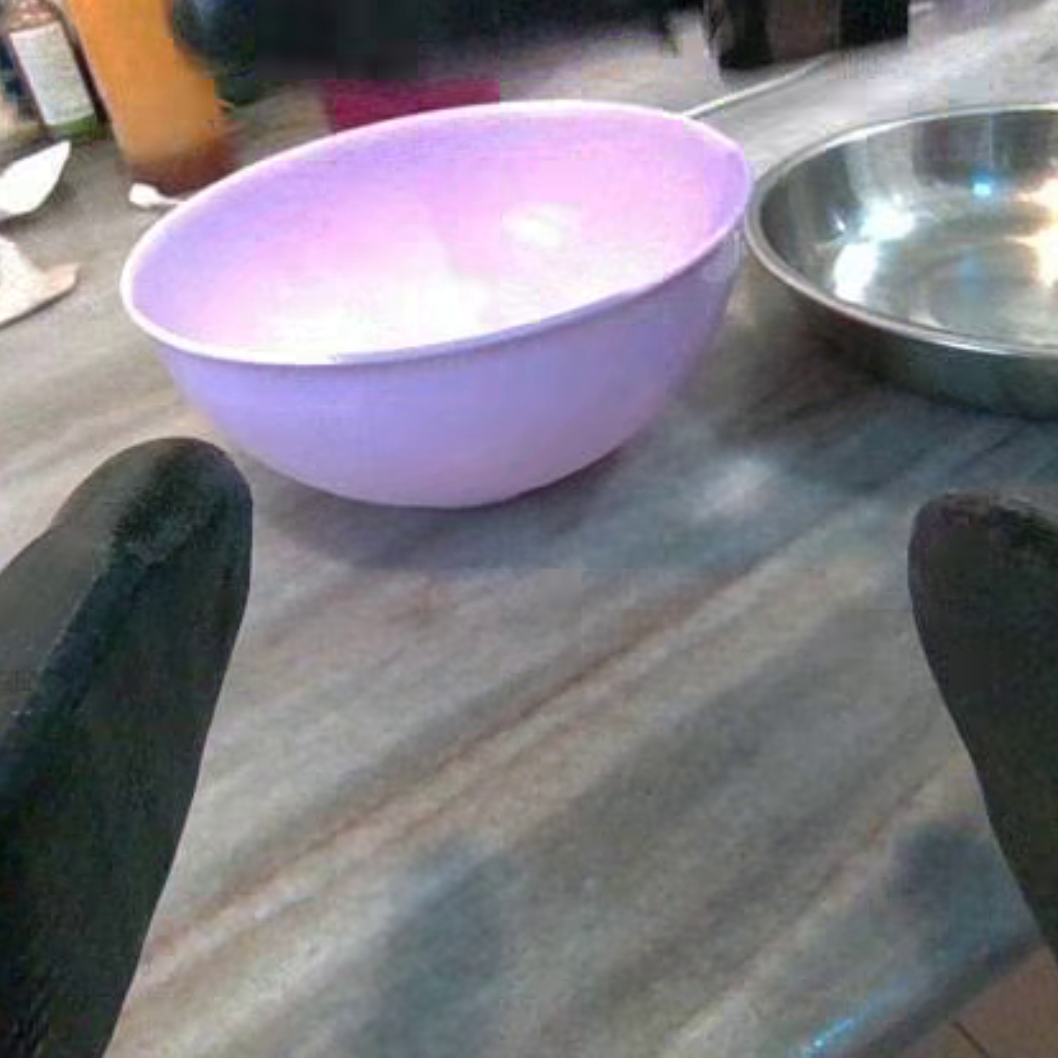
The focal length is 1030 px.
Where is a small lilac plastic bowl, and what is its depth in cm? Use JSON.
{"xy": [449, 291], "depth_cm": 29.3}
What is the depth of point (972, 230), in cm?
29.4
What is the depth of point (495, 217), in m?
0.29
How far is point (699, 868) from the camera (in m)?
0.16
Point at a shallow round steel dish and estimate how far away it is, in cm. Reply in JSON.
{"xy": [1049, 256], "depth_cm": 28.2}
